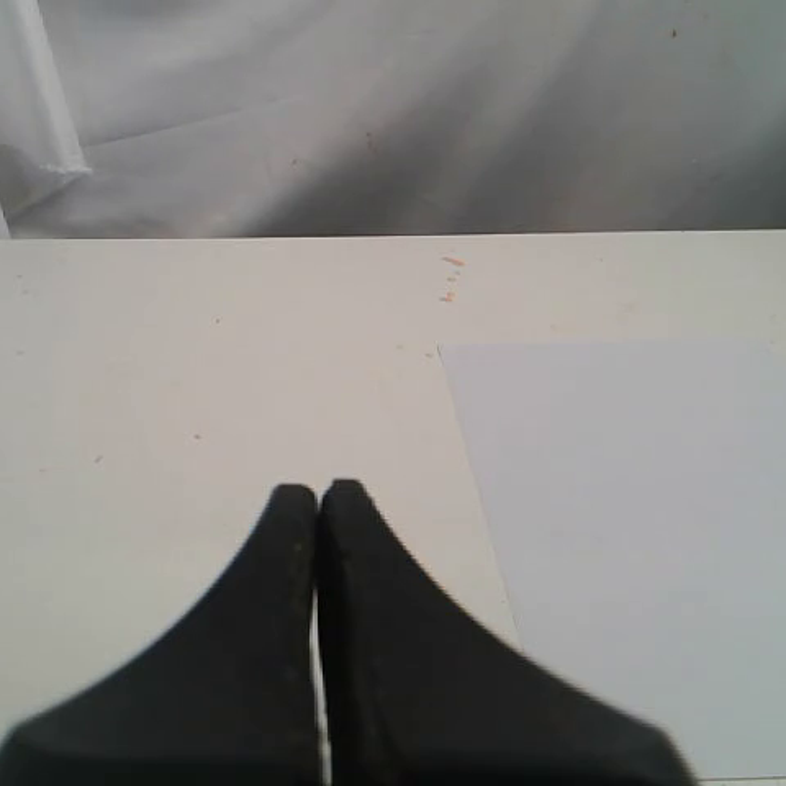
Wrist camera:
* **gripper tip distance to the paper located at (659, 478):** 0.365m
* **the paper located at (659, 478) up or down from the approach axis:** down
